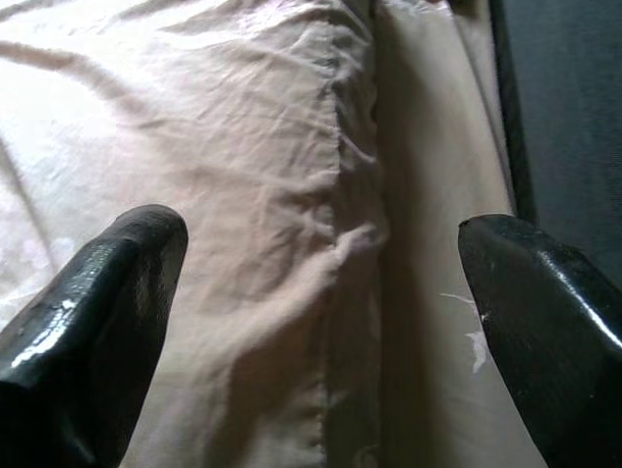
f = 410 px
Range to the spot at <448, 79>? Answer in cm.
Close to 46.4 centimetres.

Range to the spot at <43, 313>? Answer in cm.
Close to 5.9 centimetres.

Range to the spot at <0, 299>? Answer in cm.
Close to 20.2 centimetres.

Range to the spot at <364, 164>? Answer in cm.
Close to 27.8 centimetres.

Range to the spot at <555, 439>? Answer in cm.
Close to 6.8 centimetres.

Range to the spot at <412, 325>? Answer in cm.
Close to 31.8 centimetres.

